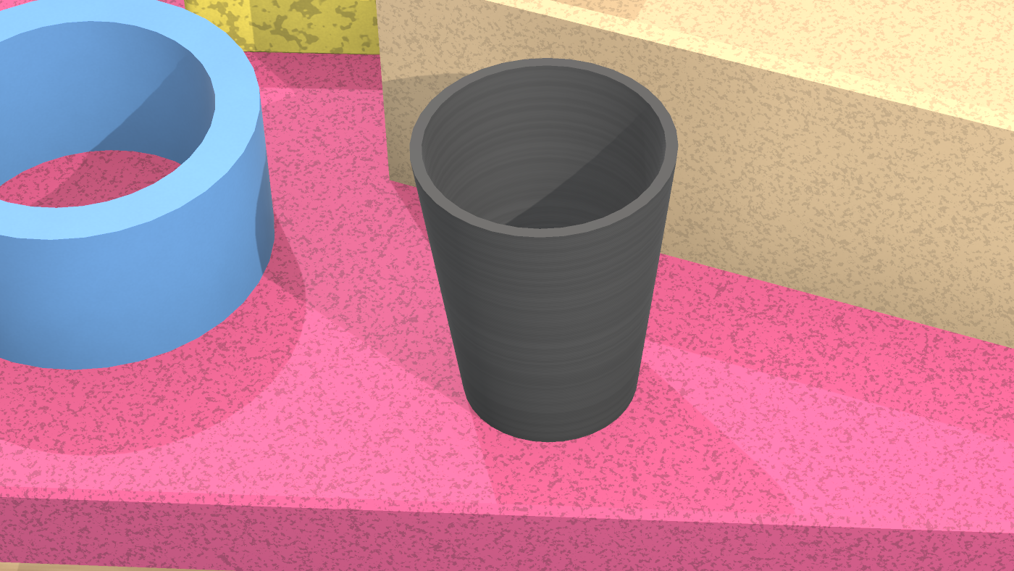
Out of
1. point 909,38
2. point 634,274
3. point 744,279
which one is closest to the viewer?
point 634,274

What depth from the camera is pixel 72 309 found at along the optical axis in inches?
31.57

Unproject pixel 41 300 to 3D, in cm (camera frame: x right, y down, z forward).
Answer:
(-12.2, 0.4, 80.0)

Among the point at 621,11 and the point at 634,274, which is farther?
the point at 621,11

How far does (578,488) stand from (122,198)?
0.140 meters

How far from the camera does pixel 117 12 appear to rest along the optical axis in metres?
0.849

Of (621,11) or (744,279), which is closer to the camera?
(744,279)

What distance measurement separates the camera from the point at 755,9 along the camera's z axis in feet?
2.994

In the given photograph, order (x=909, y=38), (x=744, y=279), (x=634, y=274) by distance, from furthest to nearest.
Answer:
(x=909, y=38), (x=744, y=279), (x=634, y=274)

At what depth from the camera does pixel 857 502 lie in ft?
2.545

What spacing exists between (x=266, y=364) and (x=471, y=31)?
0.105 meters

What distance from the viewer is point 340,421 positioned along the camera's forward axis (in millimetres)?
801

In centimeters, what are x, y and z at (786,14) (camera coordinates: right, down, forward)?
(8.3, -8.1, 91.1)

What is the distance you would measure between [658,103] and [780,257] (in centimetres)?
8.2

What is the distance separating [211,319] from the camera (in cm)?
82.5

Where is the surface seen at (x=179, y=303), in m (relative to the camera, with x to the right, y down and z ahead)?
(-0.087, 0.005, 0.813)

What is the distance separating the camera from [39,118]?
0.866 metres

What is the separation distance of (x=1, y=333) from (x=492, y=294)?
146 millimetres

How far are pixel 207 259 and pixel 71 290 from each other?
0.038 meters

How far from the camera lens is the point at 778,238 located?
82.1 cm

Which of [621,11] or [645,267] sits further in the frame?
[621,11]

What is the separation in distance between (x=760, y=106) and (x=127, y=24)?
0.181 metres

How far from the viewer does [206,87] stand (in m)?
0.836
